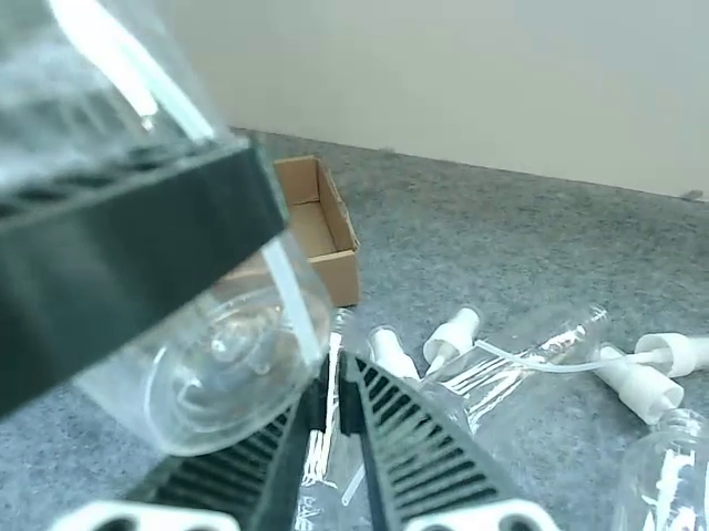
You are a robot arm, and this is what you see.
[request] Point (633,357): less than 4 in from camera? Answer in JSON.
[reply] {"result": false}
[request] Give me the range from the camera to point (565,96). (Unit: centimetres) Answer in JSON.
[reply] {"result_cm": 40.8}
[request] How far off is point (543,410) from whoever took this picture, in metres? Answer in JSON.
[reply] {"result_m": 0.247}
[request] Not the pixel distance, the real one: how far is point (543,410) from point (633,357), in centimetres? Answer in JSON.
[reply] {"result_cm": 5.2}
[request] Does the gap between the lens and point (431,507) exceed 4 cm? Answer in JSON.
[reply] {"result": true}
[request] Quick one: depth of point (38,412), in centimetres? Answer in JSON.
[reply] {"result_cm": 26.7}
